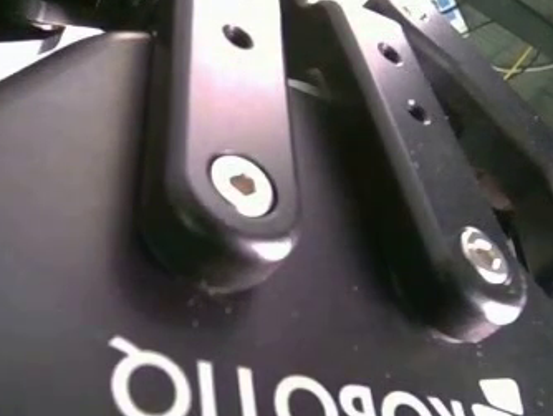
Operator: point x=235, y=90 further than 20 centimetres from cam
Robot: Nope
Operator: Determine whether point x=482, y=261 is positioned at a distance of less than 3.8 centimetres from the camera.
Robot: Nope
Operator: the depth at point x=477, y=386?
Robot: 8.7 centimetres
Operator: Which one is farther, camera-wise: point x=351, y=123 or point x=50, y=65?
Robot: Point x=351, y=123
